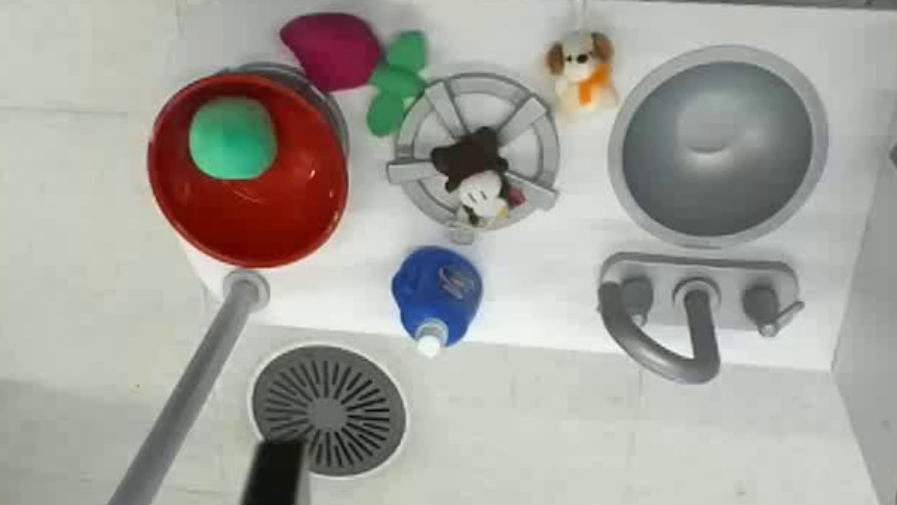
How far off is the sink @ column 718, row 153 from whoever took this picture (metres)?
0.865 metres
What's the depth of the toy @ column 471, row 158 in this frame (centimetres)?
86.4 centimetres
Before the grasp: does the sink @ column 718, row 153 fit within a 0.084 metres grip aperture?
Nope
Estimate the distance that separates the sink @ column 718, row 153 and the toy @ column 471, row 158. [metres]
0.196 metres
